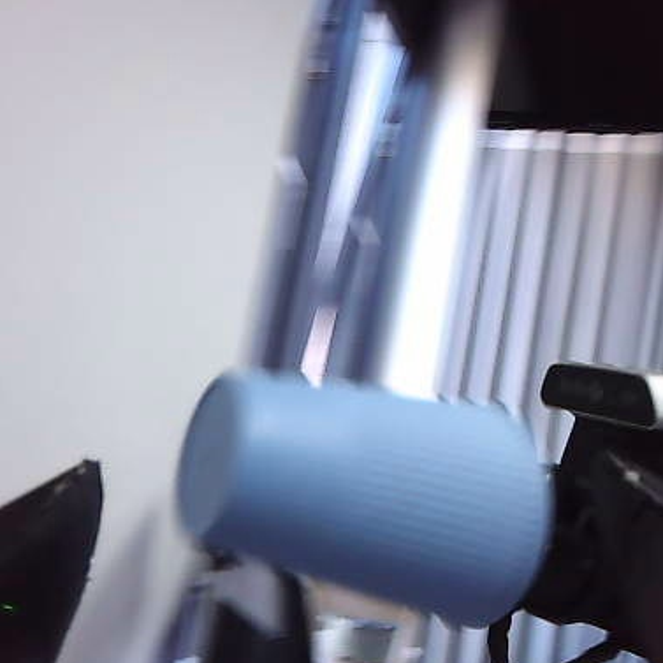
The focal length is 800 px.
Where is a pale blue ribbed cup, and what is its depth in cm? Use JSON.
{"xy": [415, 503], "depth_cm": 25.0}
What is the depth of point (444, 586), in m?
0.254
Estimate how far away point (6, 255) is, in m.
1.016
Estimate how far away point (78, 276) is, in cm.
113.5
